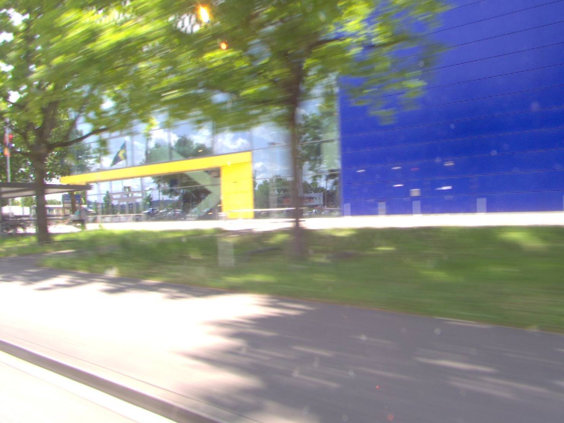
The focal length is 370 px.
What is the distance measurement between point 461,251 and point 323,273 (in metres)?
3.95

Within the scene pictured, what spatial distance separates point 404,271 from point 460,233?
12.2ft

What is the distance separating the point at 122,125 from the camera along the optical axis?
9536 mm

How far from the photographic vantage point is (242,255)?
883cm

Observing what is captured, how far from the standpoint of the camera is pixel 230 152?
30.2m

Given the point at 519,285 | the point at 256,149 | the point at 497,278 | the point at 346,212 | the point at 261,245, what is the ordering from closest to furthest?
1. the point at 519,285
2. the point at 497,278
3. the point at 261,245
4. the point at 346,212
5. the point at 256,149

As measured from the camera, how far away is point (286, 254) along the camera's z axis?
906cm

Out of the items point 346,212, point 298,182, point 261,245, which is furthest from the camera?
point 346,212

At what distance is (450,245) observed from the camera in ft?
30.5

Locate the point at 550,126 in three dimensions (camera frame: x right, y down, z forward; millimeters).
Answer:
(13907, -4220, 18757)

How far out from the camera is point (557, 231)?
907 centimetres

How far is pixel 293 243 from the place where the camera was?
338 inches

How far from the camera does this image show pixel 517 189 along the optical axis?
19.5m

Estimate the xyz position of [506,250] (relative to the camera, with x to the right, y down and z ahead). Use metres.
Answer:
(5.12, 0.86, 8.25)

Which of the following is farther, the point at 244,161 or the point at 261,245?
the point at 244,161

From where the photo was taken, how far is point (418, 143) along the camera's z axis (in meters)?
22.3

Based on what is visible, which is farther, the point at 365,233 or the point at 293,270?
the point at 365,233

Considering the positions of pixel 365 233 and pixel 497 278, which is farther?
pixel 365 233

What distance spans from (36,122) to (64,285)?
10.0 meters

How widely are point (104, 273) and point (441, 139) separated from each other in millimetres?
19437

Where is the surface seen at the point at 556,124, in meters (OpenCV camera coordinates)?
(14.15, -4.31, 18.61)

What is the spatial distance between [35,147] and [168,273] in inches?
423

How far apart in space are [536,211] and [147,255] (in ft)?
63.4
